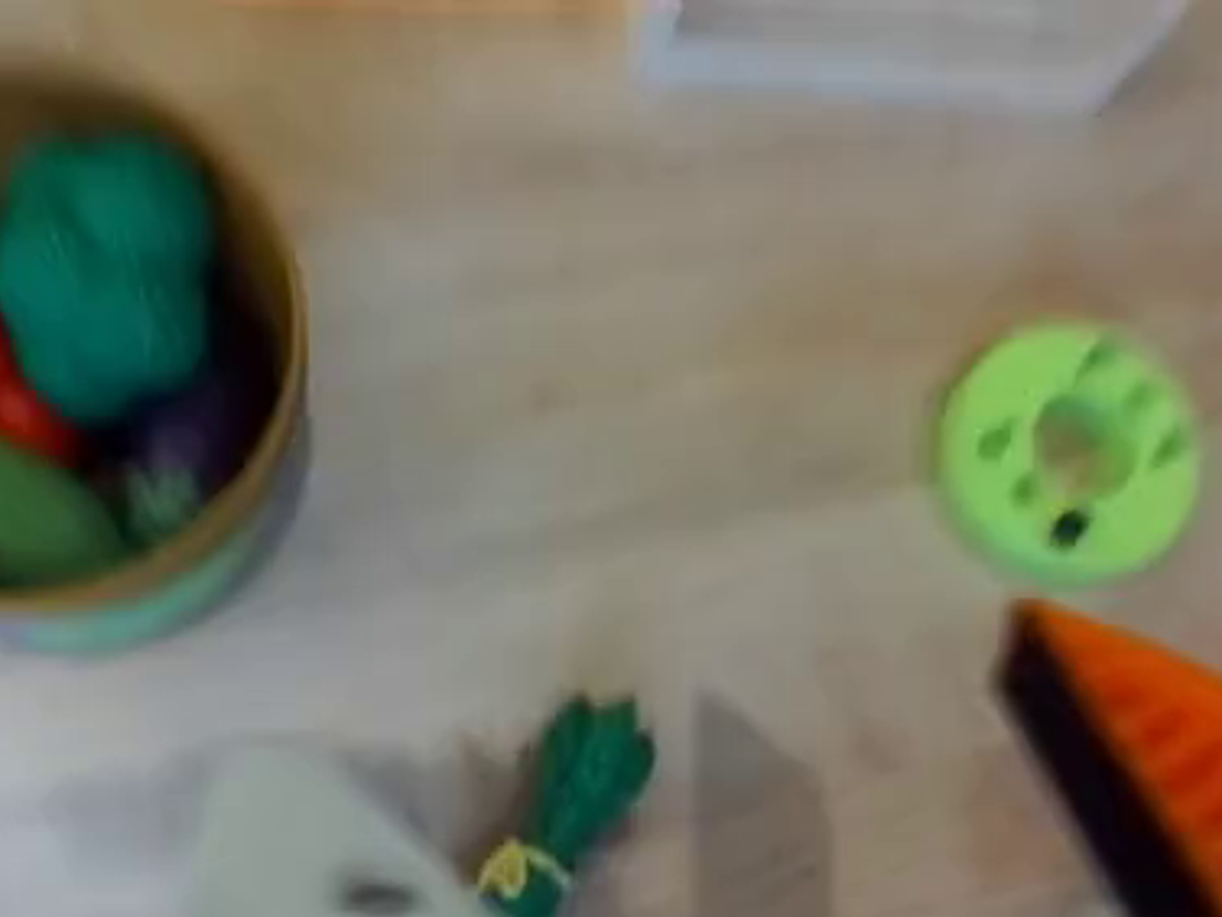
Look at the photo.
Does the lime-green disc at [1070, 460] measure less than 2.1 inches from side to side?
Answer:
no
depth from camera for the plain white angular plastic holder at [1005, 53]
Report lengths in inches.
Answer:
Depth: 17.3 inches.
